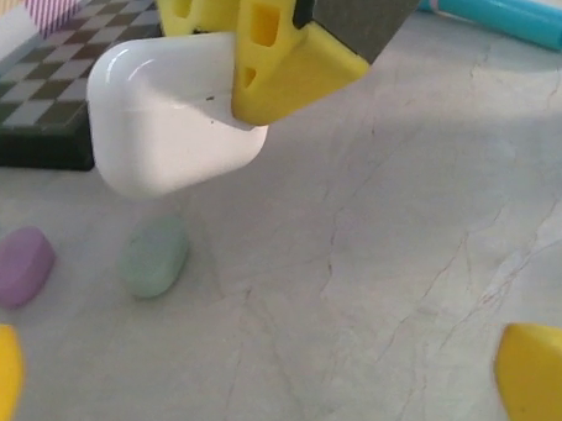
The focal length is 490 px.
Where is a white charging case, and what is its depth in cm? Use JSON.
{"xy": [166, 131], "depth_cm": 12.6}
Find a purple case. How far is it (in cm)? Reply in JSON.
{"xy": [17, 267], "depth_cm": 33.7}
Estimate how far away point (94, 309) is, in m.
0.326
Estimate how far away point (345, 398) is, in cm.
24.6
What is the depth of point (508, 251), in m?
0.288
